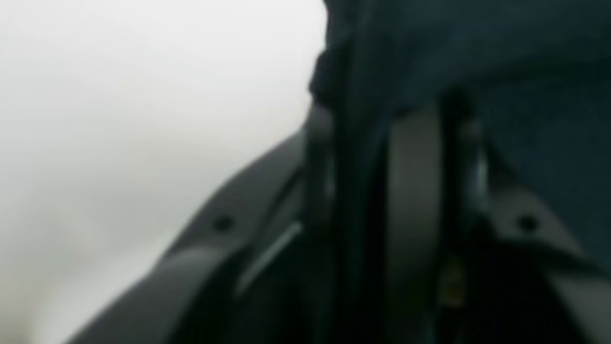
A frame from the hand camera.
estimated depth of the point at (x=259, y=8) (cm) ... 52.9
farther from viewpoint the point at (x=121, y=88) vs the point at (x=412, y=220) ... point at (x=121, y=88)
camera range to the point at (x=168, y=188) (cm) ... 67.3
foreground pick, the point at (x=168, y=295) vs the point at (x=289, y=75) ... point at (x=168, y=295)
